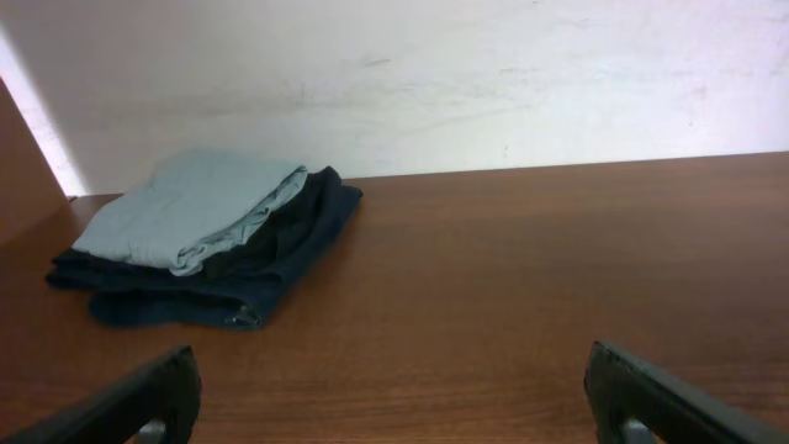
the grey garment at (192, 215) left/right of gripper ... Left
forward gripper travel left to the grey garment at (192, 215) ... 30.2 cm
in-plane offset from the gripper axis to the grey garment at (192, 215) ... 20.9 cm to the left, then 10.2 cm down
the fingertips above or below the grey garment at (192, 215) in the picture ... Below
